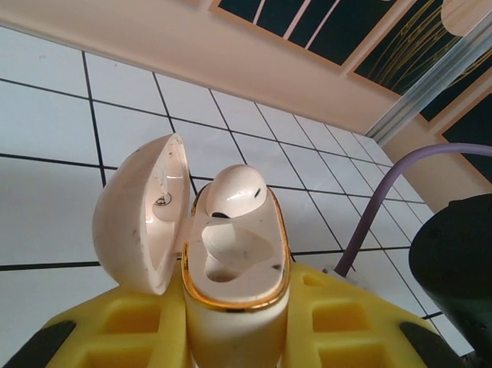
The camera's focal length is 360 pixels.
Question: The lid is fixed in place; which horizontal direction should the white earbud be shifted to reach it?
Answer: Left.

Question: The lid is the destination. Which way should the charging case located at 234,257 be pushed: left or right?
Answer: Left.

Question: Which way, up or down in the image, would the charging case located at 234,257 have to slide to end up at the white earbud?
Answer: Up.

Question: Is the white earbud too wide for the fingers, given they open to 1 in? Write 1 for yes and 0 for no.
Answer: 0

